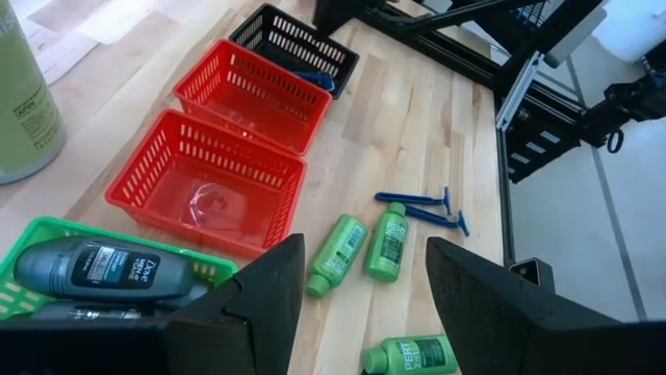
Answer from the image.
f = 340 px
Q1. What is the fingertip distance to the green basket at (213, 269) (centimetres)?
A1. About 20.8cm

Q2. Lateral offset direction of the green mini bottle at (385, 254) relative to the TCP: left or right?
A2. Right

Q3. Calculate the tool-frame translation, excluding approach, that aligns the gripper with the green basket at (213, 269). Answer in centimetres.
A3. 11.2cm to the left; 10.1cm down

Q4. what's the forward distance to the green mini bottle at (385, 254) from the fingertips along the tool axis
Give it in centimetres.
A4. About 23.3cm

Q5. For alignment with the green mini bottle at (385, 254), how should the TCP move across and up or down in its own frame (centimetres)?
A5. 4.4cm to the right; 14.0cm down

